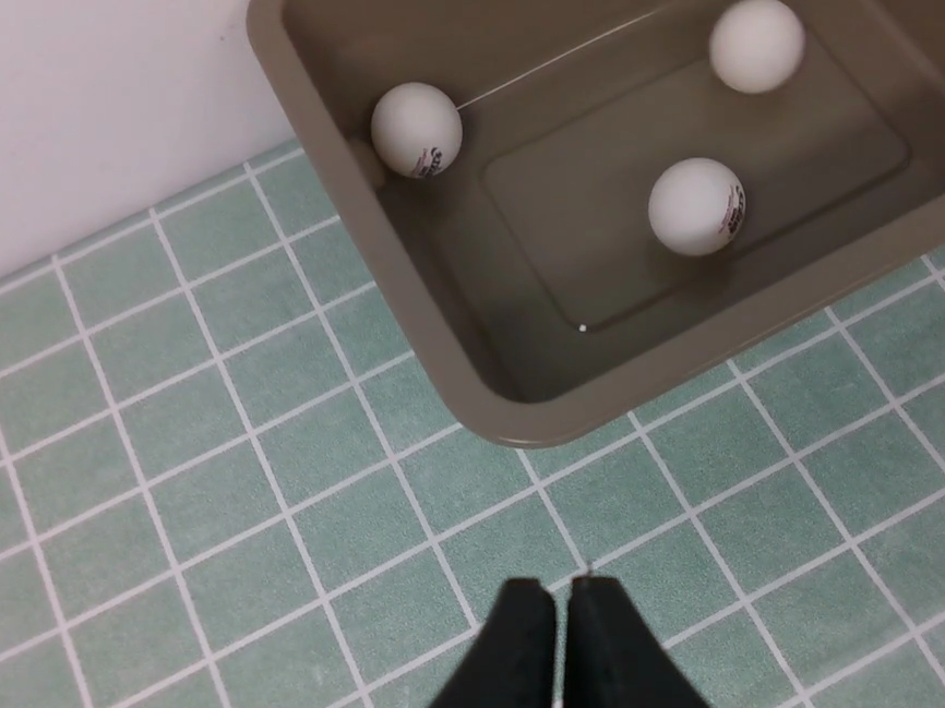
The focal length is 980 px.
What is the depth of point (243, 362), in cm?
42.6
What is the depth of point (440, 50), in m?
0.438
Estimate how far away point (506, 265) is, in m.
0.435
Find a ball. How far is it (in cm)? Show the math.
Position in the image: (700, 194)
Edges: (696, 158), (696, 255)
Size in pixels = 255 − 158 = 97 px
Physical size ≈ 3.9 cm
Distance from the camera = focal length × physical size / size in pixels = 980 × 3.9 / 97 = 39.4 cm
